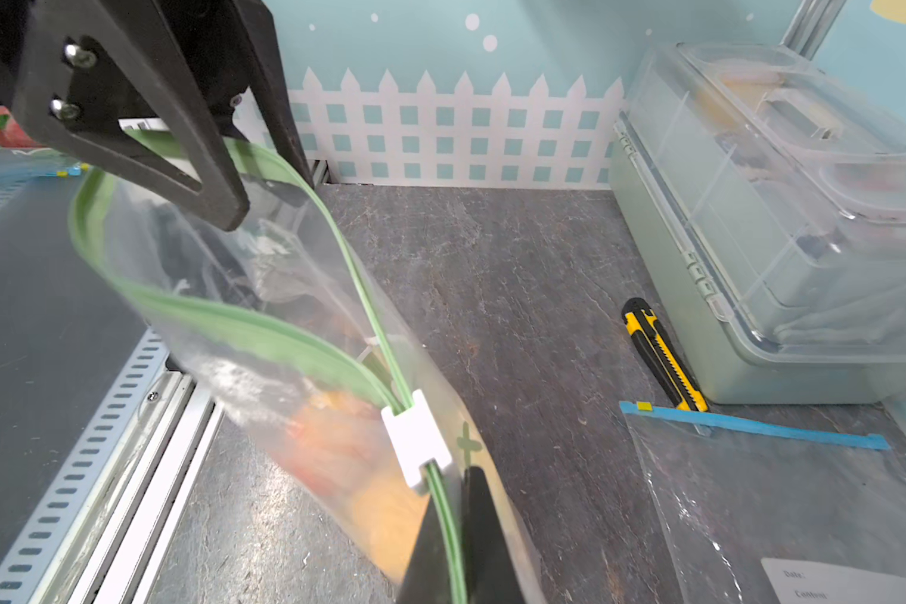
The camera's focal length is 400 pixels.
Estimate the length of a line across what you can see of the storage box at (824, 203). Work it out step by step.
Physical size: about 33.9 cm
Opposite edges: (824, 76), (824, 402)
Size in pixels = 402 - 76 = 326 px
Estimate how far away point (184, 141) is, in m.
0.131
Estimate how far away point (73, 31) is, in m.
0.120
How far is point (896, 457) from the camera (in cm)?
40.0
